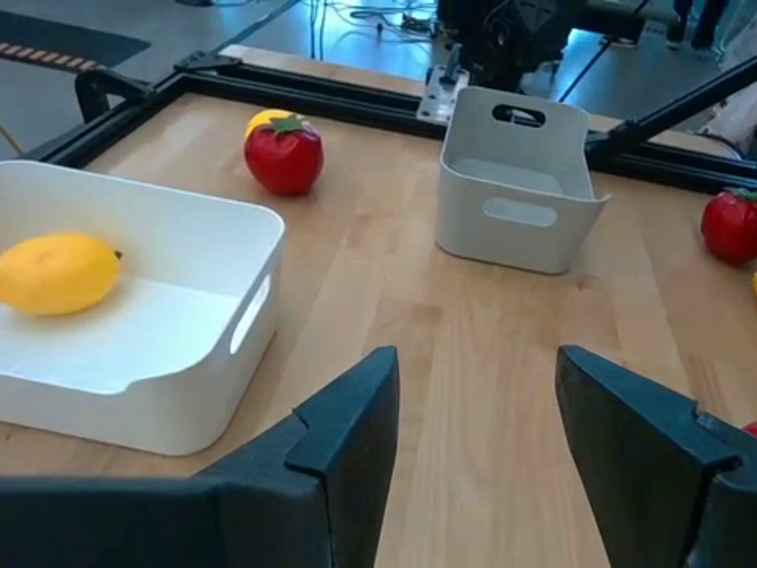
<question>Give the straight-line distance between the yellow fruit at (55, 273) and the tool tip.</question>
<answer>about 31.0 cm</answer>
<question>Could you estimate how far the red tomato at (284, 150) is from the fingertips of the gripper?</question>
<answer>about 38.5 cm</answer>
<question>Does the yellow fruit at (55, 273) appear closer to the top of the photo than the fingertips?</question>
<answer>yes</answer>
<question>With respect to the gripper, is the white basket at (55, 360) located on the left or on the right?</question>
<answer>left</answer>
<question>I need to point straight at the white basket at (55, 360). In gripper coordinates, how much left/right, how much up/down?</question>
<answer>left: 23.8 cm, down: 9.0 cm</answer>
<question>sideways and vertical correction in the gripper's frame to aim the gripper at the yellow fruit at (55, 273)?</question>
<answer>left: 23.8 cm, down: 4.1 cm</answer>
